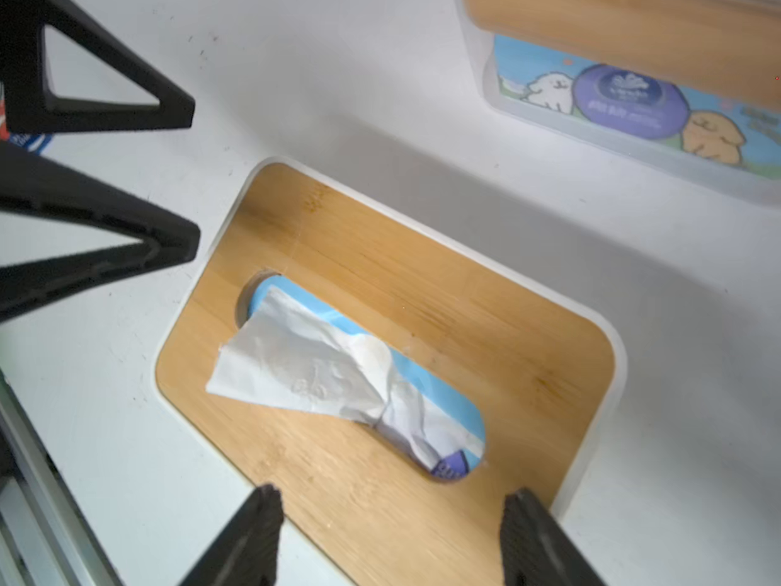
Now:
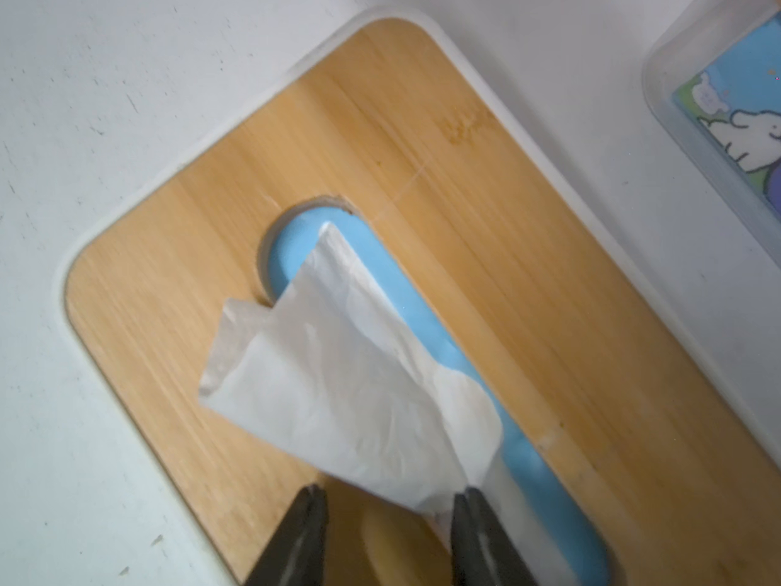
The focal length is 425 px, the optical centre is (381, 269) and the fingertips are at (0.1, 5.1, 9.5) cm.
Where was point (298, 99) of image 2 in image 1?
[235, 231]
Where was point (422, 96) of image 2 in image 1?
[291, 196]
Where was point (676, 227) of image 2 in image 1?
[545, 175]
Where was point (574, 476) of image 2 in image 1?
[430, 362]
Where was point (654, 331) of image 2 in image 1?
[451, 257]
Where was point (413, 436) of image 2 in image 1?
[332, 377]
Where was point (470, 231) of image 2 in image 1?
[334, 253]
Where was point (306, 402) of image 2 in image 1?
[256, 373]
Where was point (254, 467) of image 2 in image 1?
[261, 431]
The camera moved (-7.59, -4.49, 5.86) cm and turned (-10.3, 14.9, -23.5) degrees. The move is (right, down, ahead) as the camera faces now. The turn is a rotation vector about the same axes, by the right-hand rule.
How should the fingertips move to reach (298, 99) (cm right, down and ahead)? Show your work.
Match in image 1: (235, 231)
Lens distortion: small
With the camera's turn undone = (235, 231) rotated by (10.3, -14.9, 23.5) degrees = (139, 51)
Shift in x = 139 − 298 = -159 px
Pixels from centre = 139 − 381 = -242 px
Depth = (focal length × move right − pixels from centre × move ahead) ÷ shift = (425 × (-7.59) − (-242) × 5.86) ÷ (-159) = (-3225.75 − (-1418.12)) ÷ (-159) = -1807.63 ÷ (-159) = 11.4 cm
Right of the camera ≈ -2.3 cm
Down from the camera ≈ -4.2 cm
Offset = (right, down, depth) − fingertips = (-2.3, -4.2, 11.4) − (0.1, 5.1, 9.5) = (-2.4, -9.3, 1.9) cm
Would closing now pinch that exact spot? no
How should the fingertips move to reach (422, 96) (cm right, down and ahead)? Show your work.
Match in image 1: (291, 196)
Lens distortion: small
With the camera's turn undone = (291, 196) rotated by (10.3, -14.9, 23.5) degrees = (221, 46)
Shift in x = 221 − 422 = -201 px
Pixels from centre = 221 − 381 = -160 px
Depth = (focal length × move right − pixels from centre × move ahead) ÷ shift = (425 × (-7.59) − (-160) × 5.86) ÷ (-201) = (-3225.75 − (-937.6)) ÷ (-201) = -2288.15 ÷ (-201) = 11.4 cm
Right of the camera ≈ 1.1 cm
Down from the camera ≈ -4.3 cm
Offset = (right, down, depth) − fingertips = (1.1, -4.3, 11.4) − (0.1, 5.1, 9.5) = (1.0, -9.4, 1.9) cm
Would closing now pinch that exact spot? no
